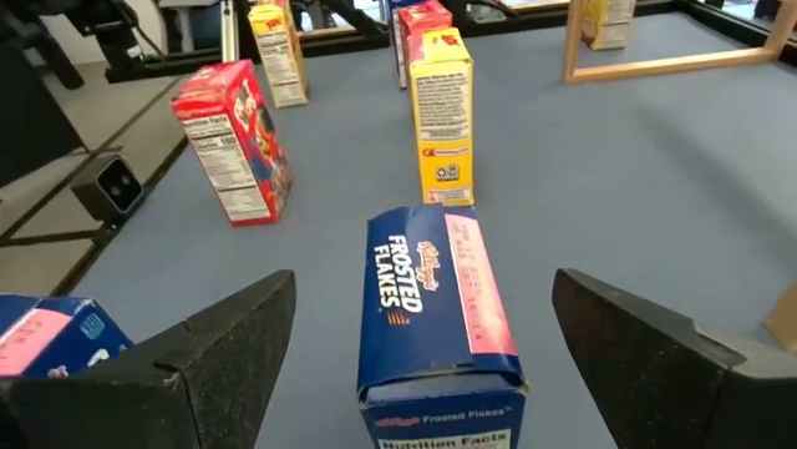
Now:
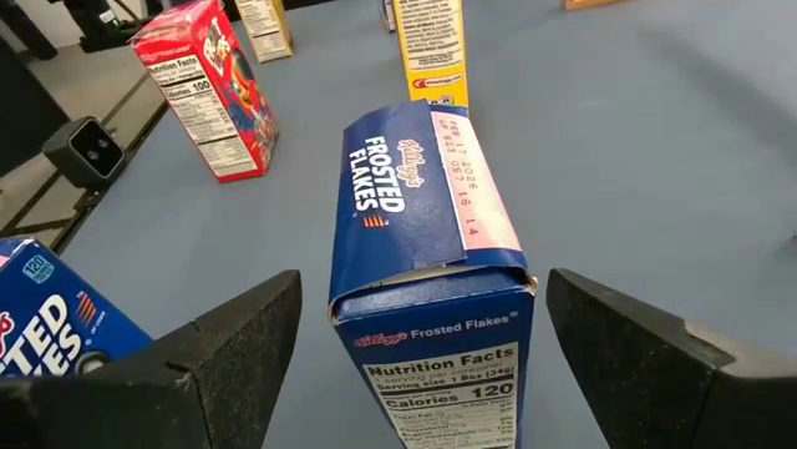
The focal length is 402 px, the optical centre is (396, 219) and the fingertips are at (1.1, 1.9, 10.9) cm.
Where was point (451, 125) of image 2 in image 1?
[462, 229]
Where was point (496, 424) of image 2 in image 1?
out of view
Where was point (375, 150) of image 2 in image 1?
[397, 249]
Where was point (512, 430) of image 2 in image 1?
out of view
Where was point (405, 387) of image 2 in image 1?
out of view
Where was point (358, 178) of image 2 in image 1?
[382, 274]
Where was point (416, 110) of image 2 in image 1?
[433, 212]
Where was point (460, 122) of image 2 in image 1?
[469, 226]
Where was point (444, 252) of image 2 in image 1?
[455, 355]
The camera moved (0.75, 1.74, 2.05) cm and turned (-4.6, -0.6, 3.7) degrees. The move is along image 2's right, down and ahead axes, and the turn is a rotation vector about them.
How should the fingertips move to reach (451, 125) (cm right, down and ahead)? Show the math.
Match in image 1: (462, 229)
Lens distortion: small
With the camera's turn undone = (462, 229) rotated by (4.6, 0.6, -3.7) degrees = (466, 192)
Disparity in y = 192 − 125 = 67 px
Pixels from centre = 192 − 219 = -27 px
Depth = (focal length × move down − pixels from centre × move ahead) / disparity = (402 × 1.74 − (-27) × 2.05) / 67 = (699.48 − (-55.35)) / 67 = 754.83 / 67 = 11.3 cm
Right of the camera = (x − centre x) × depth / focal length = (451 − 396) × 11.3 / 402 = 1.5 cm
Down from the camera = (y − centre y) × depth / focal length = (125 − 219) × 11.3 / 402 = -2.6 cm
From the fingertips = (right, down, depth) − fingertips = (1.5, -2.6, 11.3) − (1.1, 1.9, 10.9) = (0.4, -4.5, 0.4) cm
Would the fingertips close on that exact spot? no
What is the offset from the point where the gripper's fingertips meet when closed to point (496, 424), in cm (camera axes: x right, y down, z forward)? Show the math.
Match in image 1: out of view, so can't triangulate
Depth by eye ≈ 12.0 cm
Right of the camera = (x − centre x) × depth / focal length = (496 − 396) × 12.0 / 402 = 3.0 cm
Down from the camera = (y − centre y) × depth / focal length = (424 − 219) × 12.0 / 402 = 6.1 cm
From the fingertips = (right, down, depth) − fingertips = (3.0, 6.1, 12.0) − (1.1, 1.9, 10.9) = (1.9, 4.2, 1.1) cm
Would the fingertips close on that exact spot? no
